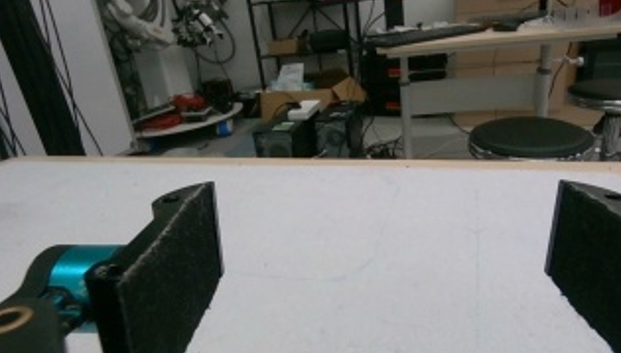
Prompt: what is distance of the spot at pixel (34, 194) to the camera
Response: 523 mm

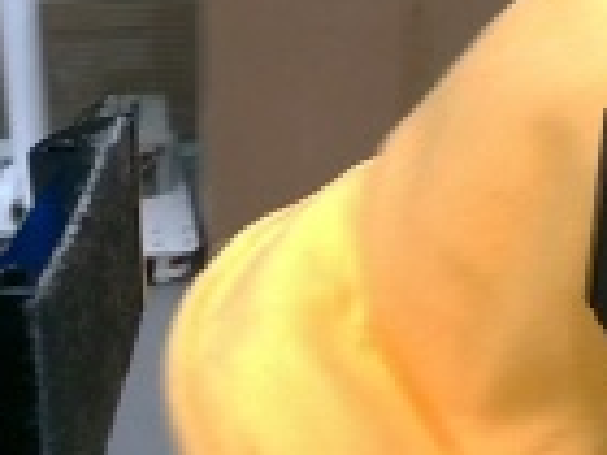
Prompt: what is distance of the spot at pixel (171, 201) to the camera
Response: 2010 mm

